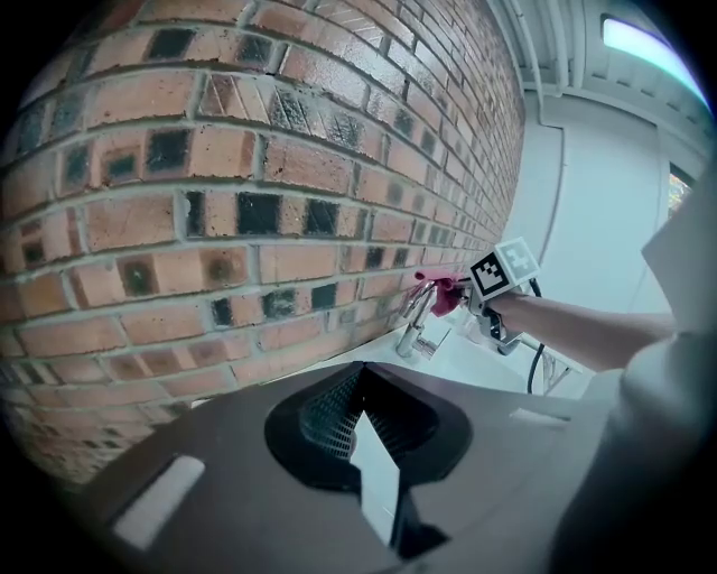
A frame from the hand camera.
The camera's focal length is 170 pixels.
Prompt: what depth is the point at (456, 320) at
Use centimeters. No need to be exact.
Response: 66cm.

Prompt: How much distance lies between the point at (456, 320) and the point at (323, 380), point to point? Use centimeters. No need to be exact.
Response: 73cm.

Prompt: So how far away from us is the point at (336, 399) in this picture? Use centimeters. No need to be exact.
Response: 8cm.

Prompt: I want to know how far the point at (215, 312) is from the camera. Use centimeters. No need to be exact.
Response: 17cm.

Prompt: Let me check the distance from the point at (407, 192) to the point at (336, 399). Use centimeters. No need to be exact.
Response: 32cm.

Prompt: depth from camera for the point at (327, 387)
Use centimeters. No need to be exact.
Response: 7cm.

